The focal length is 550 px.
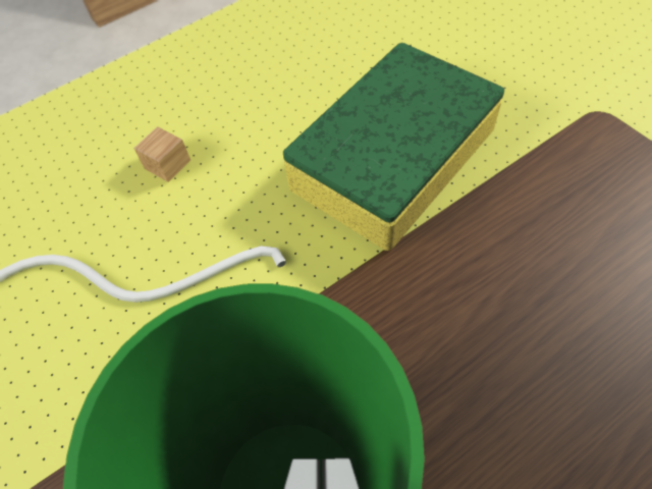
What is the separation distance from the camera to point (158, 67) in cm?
36.2

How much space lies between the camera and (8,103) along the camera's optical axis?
1257mm

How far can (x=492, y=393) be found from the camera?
0.23 metres

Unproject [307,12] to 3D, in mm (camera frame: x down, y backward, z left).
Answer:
(-162, -384, 13)

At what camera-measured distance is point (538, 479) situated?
21.5 centimetres

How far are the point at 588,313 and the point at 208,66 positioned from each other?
26.9 cm

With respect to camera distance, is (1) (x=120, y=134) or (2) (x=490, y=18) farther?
(2) (x=490, y=18)

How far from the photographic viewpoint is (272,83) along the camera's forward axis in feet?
1.14

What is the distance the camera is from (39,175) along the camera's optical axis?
318mm

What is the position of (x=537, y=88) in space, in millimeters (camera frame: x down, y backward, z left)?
(-94, -331, -128)

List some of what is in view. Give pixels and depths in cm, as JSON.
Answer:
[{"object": "cube", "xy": [162, 154], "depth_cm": 29.5}, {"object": "cup", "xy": [248, 398], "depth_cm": 20.3}, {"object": "sponge", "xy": [392, 143], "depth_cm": 27.0}]

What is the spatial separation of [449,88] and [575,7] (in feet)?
0.50

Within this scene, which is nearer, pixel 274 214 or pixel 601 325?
pixel 601 325

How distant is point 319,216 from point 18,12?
152.4cm

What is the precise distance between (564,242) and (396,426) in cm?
16.7

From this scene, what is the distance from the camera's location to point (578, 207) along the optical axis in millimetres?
281

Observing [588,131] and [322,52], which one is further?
[322,52]

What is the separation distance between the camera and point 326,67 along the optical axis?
353 millimetres
